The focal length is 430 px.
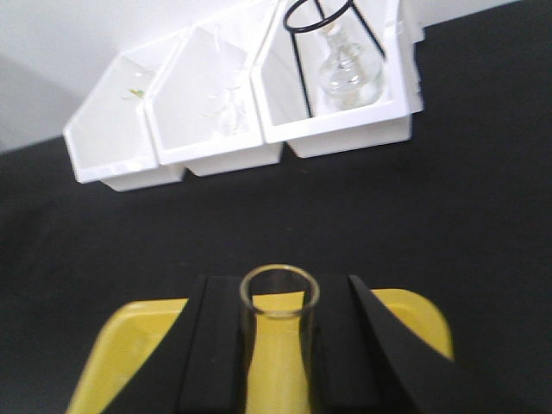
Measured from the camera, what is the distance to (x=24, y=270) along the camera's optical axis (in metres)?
0.652

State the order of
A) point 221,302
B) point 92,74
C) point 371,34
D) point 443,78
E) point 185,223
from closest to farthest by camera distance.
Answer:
point 221,302 → point 371,34 → point 443,78 → point 185,223 → point 92,74

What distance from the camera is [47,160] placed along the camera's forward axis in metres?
0.878

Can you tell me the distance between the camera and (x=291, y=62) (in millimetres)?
507

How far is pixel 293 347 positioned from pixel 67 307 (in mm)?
534

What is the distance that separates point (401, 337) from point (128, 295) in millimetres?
472

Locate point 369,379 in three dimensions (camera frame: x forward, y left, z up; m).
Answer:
(0.083, -0.018, -0.036)

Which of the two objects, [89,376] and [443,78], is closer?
[89,376]

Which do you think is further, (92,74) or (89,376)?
(92,74)

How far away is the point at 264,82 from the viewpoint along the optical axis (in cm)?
46.3

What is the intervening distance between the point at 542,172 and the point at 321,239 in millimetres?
200

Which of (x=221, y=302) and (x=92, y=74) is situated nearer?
(x=221, y=302)

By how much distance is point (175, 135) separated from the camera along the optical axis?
1.839 ft

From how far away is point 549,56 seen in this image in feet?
1.443

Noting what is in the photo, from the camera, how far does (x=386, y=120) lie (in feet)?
1.414

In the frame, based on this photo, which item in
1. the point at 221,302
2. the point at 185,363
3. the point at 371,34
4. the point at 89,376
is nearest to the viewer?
the point at 185,363

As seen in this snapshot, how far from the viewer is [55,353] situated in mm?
502

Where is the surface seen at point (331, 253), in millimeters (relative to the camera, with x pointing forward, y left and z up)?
(408, -53, -55)

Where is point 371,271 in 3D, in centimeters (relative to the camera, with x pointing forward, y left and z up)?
(37.6, -8.4, -6.7)

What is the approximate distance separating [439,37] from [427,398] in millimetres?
561

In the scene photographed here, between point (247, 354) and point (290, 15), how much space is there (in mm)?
451

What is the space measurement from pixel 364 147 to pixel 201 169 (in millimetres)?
222

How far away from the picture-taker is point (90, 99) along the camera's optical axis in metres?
0.649
